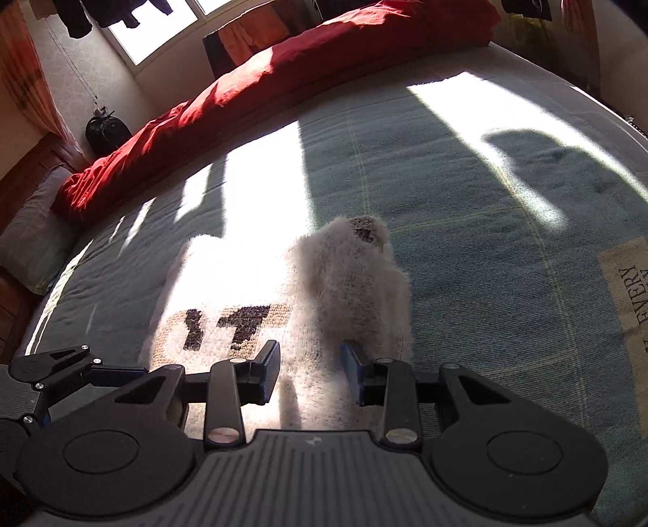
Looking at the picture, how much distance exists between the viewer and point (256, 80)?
0.64 meters

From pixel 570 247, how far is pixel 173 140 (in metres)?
0.92

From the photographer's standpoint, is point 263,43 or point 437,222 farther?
point 263,43

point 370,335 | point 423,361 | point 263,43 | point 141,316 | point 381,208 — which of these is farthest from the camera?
point 263,43

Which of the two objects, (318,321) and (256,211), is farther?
(256,211)

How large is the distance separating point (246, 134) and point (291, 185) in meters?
0.37

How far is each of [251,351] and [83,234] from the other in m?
1.39

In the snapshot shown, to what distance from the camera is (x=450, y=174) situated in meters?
0.29

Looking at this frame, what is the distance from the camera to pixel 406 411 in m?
0.07

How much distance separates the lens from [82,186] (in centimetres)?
103.8

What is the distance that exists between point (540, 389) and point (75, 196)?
1.55 meters

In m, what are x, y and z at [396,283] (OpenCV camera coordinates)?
(0.044, 0.002, 0.157)

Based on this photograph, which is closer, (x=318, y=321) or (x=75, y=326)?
(x=318, y=321)

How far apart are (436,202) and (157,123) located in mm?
1143

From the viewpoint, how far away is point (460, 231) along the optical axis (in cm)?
24.5

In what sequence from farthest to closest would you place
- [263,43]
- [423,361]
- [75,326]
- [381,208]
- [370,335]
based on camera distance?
[263,43]
[75,326]
[381,208]
[423,361]
[370,335]

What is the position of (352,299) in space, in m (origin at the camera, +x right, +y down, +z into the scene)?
(0.019, 0.010, 0.147)

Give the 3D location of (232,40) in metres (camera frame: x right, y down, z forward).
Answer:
(-0.470, -1.369, 1.288)

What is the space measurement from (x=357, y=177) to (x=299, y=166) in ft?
0.39

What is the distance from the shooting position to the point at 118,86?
1.69 meters

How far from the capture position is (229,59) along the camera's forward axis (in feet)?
4.56

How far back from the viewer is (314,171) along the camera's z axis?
40.7 cm

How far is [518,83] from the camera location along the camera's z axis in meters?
0.36
